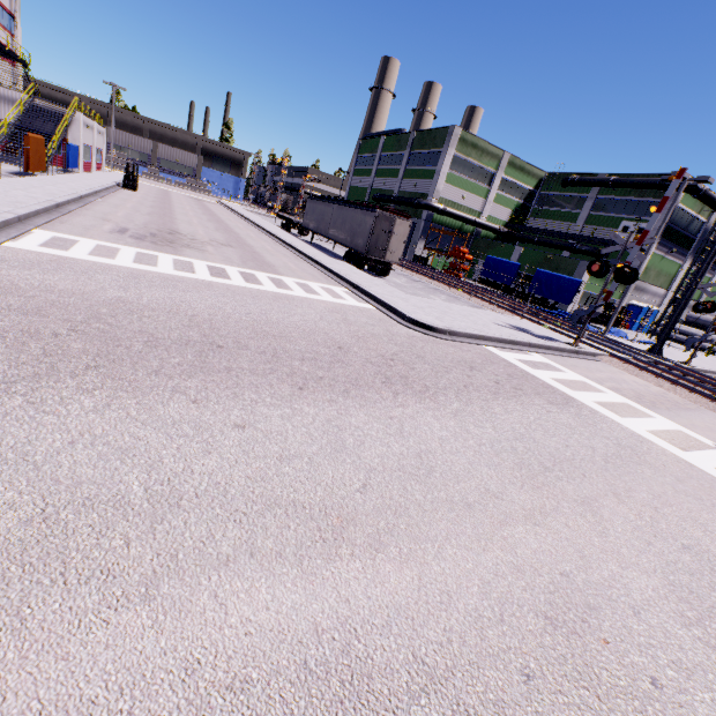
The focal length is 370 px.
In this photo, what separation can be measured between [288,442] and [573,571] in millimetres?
3395

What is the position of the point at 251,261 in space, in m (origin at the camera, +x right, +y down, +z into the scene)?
(-4.63, -4.17, 15.93)

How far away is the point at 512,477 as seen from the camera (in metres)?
5.27

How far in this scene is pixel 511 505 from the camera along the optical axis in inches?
183

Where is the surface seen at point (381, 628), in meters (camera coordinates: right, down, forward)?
(0.17, 2.01, 2.74)

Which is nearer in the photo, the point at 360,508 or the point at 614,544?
the point at 360,508

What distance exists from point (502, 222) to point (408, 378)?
4835 cm

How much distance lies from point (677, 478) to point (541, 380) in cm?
421

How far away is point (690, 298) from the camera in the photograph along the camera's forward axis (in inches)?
839

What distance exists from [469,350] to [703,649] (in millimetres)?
8834

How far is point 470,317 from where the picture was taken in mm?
16564

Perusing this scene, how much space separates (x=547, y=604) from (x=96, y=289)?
9.16 metres

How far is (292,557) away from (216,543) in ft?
2.09

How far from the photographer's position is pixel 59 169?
3213 centimetres

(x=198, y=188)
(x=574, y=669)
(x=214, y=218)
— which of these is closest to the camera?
(x=574, y=669)

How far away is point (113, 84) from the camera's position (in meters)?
44.5

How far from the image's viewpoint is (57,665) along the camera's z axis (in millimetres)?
2032

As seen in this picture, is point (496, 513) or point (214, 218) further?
point (214, 218)

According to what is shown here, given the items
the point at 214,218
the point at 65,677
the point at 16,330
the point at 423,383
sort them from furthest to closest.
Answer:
the point at 214,218 > the point at 423,383 > the point at 16,330 > the point at 65,677

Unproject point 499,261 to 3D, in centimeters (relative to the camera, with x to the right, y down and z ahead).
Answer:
(1269, -867, 3344)

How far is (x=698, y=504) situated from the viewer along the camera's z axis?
20.1 feet

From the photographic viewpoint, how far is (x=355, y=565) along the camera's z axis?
3.19 meters

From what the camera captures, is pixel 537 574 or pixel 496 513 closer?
pixel 537 574
